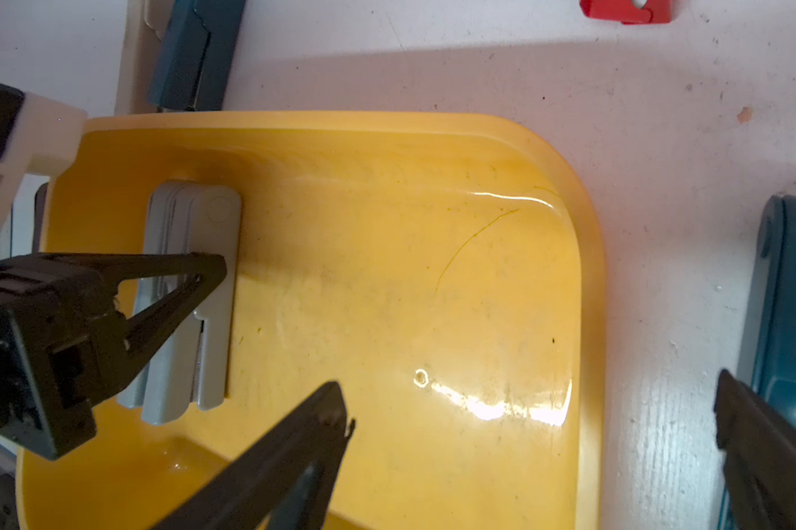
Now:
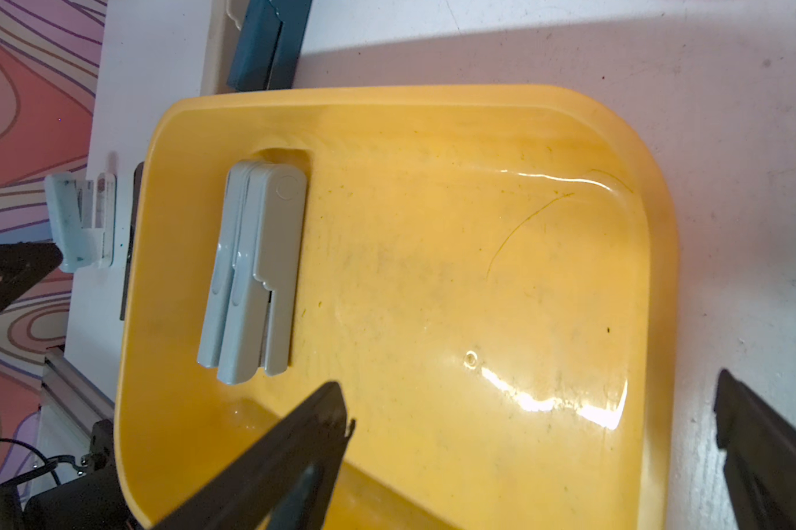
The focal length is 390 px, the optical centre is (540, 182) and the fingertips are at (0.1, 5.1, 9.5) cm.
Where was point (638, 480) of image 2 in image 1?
[579, 482]
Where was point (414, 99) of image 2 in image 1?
[353, 125]
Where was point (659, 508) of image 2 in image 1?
[601, 506]
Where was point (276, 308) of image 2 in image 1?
[210, 338]
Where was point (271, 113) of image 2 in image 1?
[200, 134]
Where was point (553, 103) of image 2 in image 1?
[491, 132]
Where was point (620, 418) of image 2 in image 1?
[564, 423]
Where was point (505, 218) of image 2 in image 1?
[451, 235]
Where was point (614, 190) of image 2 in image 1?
[556, 207]
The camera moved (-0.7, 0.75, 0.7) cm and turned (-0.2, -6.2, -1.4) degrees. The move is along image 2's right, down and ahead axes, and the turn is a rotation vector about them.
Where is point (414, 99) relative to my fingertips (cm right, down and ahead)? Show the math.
In image 1: (353, 125)
Lens distortion: small, but non-square pixels can throw off triangulation
Depth by eye ≈ 16.0 cm
Right of the camera ≈ -5.2 cm
Down from the camera ≈ -3.2 cm
Offset = (right, down, depth) - fingertips = (-5.2, -3.2, 16.0) - (0.1, 5.1, 9.5) = (-5.3, -8.3, 6.5) cm
Would closing now pinch that exact spot? no
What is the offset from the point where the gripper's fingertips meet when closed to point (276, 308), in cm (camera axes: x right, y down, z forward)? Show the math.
In image 1: (210, 338)
Lens distortion: small
With the camera's turn undone = (210, 338) rotated by (0.2, 6.2, 1.4) degrees = (274, 317)
Disparity in y = 317 - 308 = 9 px, too small to triangulate
Depth by eye ≈ 28.1 cm
Right of the camera ≈ -19.1 cm
Down from the camera ≈ 8.5 cm
Offset = (right, down, depth) - fingertips = (-19.1, 8.5, 28.1) - (0.1, 5.1, 9.5) = (-19.2, 3.4, 18.6) cm
Would closing now pinch that exact spot? no
